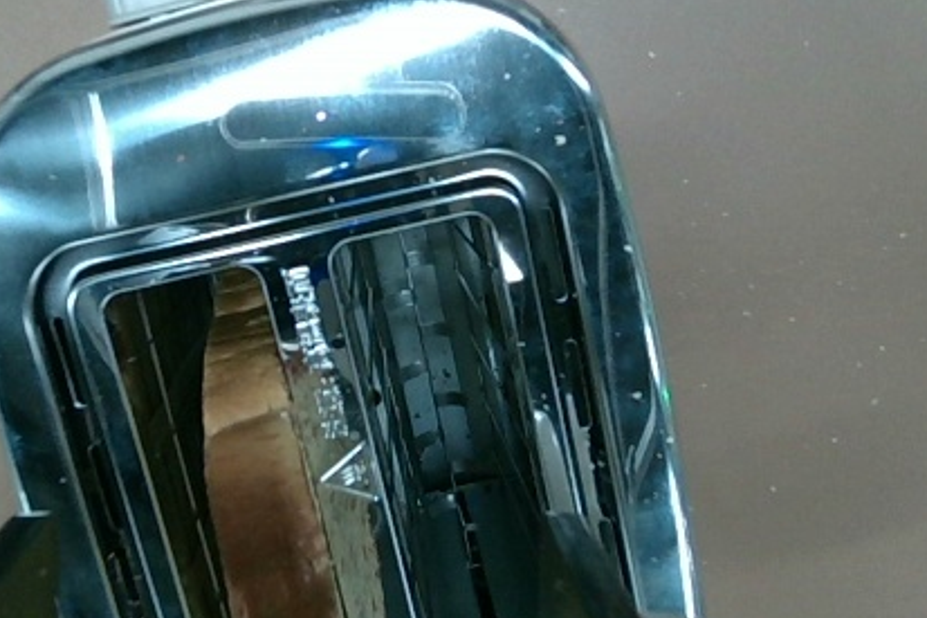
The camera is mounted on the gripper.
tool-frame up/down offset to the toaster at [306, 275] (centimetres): up by 4.5
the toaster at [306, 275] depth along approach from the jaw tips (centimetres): 3.2
